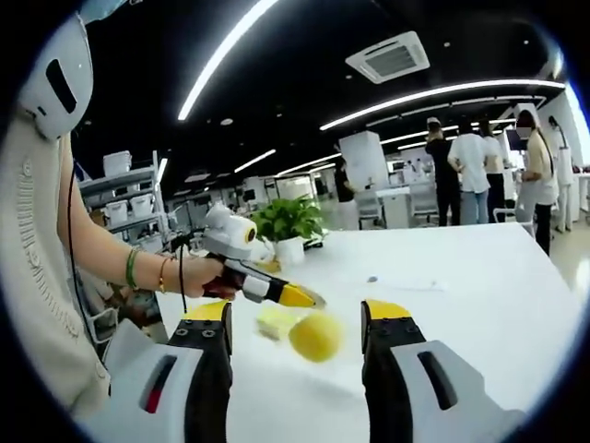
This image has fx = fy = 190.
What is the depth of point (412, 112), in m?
4.107
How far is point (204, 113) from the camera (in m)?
2.711
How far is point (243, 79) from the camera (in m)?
2.122
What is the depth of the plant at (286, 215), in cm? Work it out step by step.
Real size ≈ 17.8 cm
Endpoints: (284, 200), (289, 238)
Apparent size = √((289 − 284)² + (238 − 200)²) = 38 px
Depth = focal length × real size ÷ apparent size = 190 × 17.8 ÷ 38 = 89.0 cm
